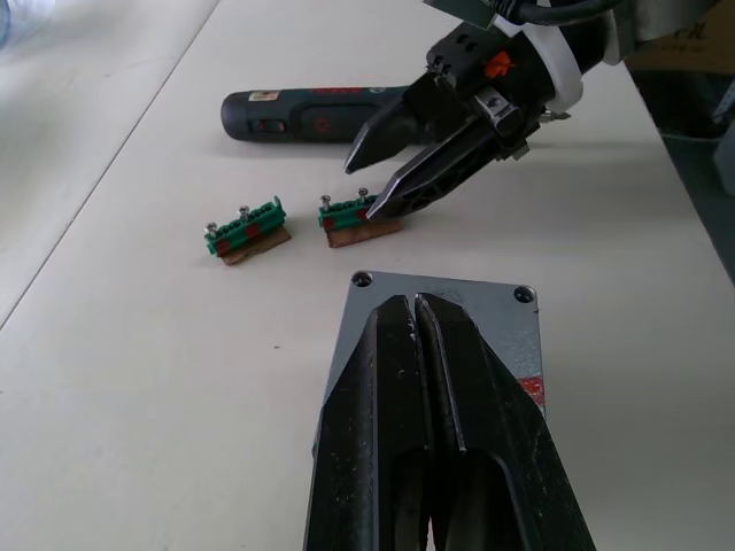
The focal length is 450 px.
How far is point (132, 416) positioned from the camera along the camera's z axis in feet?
0.691

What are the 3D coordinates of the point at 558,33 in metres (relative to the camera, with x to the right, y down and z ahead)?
(0.086, -0.109, 0.202)

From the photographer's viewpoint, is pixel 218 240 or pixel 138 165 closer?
pixel 218 240

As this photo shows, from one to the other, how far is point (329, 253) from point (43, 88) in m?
0.333

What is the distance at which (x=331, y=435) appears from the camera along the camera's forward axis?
60mm

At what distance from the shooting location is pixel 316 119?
0.984 feet

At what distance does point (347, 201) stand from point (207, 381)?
0.404ft

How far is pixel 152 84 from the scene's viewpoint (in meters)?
0.390

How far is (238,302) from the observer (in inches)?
9.77

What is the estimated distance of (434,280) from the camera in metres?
0.176

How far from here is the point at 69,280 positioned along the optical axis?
265mm

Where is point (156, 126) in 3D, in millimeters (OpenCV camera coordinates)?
(-166, -116, 352)

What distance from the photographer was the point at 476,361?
69 mm

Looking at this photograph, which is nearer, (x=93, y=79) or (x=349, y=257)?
(x=349, y=257)

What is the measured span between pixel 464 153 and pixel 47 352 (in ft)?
0.786

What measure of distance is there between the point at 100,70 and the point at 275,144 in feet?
0.706

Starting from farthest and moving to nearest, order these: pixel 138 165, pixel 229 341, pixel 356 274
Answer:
pixel 138 165, pixel 229 341, pixel 356 274

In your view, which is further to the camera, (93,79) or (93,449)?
(93,79)

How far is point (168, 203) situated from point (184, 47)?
0.217 metres

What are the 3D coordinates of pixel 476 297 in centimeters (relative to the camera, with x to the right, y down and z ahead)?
(4.1, 0.9, 17.3)

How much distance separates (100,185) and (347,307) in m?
0.246

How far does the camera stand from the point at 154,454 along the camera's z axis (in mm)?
199

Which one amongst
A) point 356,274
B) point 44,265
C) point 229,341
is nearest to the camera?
point 356,274
